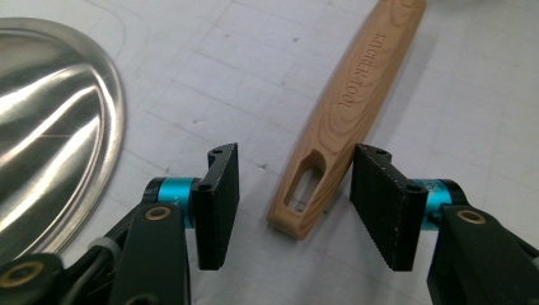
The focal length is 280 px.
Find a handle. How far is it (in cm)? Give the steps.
Pixel: (352, 98)
Edge pixels: (321, 98), (372, 125)
Span in pixels = √((372 - 321)² + (125 - 98)²) = 58 px
Actual span ≈ 2.4 cm
Depth = focal length · actual span / span in pixels = 280 · 2.4 / 58 = 11.6 cm
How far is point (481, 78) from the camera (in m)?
0.129
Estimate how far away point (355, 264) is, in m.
0.101
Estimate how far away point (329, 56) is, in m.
0.136
